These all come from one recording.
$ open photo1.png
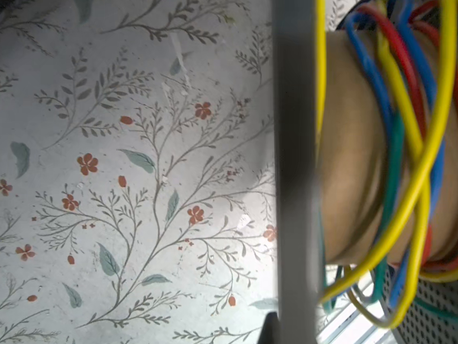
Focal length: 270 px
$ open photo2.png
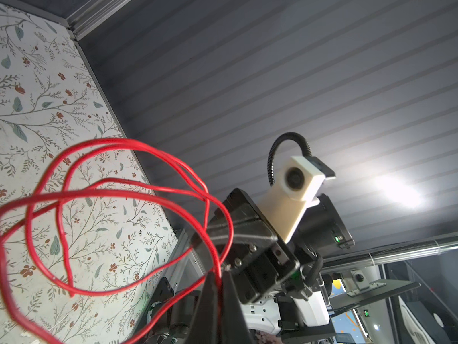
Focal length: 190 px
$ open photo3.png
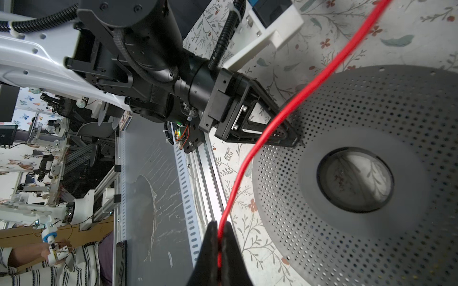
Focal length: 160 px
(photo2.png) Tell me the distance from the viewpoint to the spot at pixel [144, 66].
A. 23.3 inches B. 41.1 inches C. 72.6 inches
A

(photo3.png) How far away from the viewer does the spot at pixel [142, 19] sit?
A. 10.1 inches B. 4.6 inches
B

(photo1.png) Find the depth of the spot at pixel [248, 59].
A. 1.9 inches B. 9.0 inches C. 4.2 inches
B

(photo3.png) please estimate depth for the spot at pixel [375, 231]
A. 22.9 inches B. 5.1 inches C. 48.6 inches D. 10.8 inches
B

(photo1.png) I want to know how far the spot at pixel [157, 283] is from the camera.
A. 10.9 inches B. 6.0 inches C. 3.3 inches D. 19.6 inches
A

